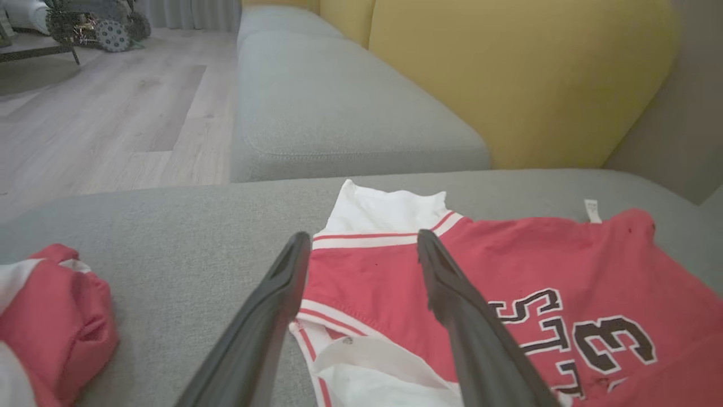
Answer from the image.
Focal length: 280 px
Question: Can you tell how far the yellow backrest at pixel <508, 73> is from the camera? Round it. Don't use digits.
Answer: sixty-three centimetres

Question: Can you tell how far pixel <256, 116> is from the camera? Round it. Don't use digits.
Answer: fifty-five centimetres

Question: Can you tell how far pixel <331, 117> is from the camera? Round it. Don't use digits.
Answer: fifty-six centimetres

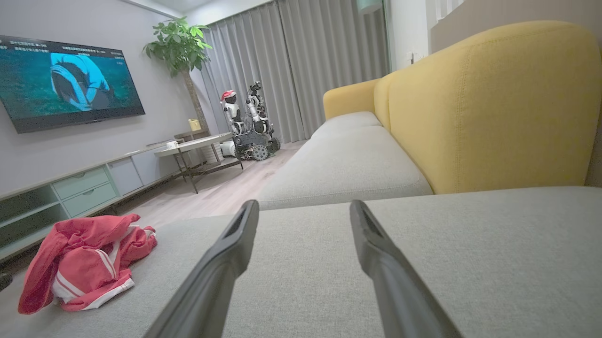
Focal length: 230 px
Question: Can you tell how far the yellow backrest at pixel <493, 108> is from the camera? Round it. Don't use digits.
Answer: forty-eight centimetres

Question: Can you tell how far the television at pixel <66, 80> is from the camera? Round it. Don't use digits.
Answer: one hundred ninety-five centimetres

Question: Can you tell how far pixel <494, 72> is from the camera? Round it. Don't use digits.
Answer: forty-six centimetres

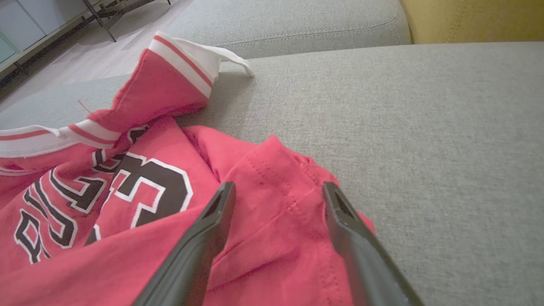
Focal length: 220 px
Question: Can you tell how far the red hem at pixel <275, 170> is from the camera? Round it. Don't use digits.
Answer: eleven centimetres

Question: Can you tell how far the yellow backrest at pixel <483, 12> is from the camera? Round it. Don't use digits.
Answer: thirty-one centimetres

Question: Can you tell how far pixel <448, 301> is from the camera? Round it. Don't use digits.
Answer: nine centimetres

